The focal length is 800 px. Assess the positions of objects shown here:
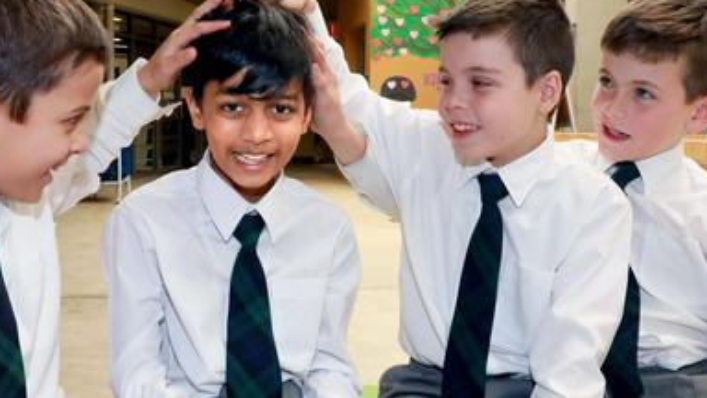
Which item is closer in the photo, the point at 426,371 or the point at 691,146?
the point at 426,371

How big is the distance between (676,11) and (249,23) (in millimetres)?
839

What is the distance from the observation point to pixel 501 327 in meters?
1.44

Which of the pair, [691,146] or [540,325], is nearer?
[540,325]

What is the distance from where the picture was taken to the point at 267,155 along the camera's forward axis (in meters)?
1.34

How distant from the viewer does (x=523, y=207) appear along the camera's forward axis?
1430 millimetres

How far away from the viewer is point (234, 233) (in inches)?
52.7

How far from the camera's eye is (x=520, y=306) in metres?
1.43

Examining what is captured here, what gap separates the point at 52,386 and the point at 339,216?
1.84 feet

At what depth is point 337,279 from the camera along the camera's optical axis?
1426mm

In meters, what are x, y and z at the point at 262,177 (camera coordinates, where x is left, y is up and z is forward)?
(0.15, 0.04, 1.34)

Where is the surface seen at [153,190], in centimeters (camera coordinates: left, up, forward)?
(35, 1, 138)

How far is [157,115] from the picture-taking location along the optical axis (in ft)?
5.02

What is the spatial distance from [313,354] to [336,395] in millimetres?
88

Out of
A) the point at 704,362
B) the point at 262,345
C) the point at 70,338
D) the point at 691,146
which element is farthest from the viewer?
the point at 691,146

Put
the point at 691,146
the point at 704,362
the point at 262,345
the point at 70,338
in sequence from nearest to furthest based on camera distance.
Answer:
1. the point at 262,345
2. the point at 704,362
3. the point at 70,338
4. the point at 691,146

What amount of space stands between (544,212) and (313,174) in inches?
429

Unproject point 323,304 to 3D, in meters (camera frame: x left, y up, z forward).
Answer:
(0.05, -0.19, 1.41)

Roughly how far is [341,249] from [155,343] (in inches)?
14.1

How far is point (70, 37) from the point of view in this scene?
3.72ft

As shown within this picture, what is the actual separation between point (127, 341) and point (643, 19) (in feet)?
3.70

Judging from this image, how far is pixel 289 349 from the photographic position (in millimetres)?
1376
